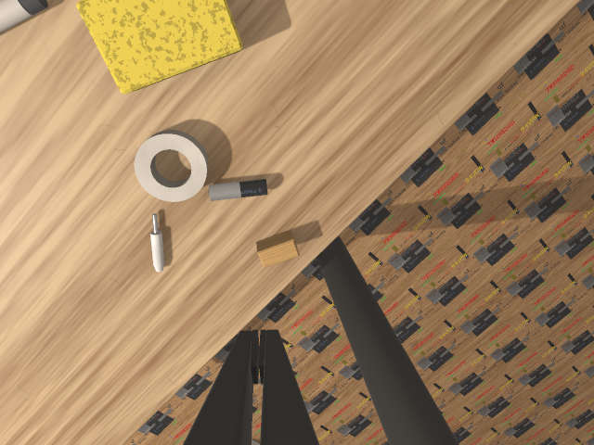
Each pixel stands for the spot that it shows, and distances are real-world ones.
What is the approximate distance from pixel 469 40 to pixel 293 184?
0.192m

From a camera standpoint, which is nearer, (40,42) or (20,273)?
(40,42)

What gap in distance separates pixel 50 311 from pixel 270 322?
1.051 metres

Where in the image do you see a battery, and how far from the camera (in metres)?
(238, 189), 0.331 metres

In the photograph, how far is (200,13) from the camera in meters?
0.257

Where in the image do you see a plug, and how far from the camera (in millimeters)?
(157, 246), 345 millimeters

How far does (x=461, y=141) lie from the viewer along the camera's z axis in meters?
1.206

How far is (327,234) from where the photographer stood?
1.231ft

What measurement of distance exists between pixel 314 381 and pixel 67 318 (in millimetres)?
1289

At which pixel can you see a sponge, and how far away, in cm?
(159, 37), 26.0 cm

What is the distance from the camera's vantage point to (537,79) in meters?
1.163

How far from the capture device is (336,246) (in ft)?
3.420

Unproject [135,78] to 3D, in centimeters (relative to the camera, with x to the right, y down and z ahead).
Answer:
(-11.2, -10.0, 26.7)

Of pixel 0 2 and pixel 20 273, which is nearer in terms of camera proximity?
pixel 0 2

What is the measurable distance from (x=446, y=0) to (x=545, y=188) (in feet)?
4.082

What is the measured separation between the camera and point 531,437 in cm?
183.7

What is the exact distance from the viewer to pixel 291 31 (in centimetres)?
30.2

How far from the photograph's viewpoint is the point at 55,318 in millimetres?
370

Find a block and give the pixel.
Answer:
(277, 248)

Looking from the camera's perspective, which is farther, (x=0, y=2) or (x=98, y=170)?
(x=98, y=170)

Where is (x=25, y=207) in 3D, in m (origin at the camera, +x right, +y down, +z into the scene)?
(-0.230, -0.013, 0.326)
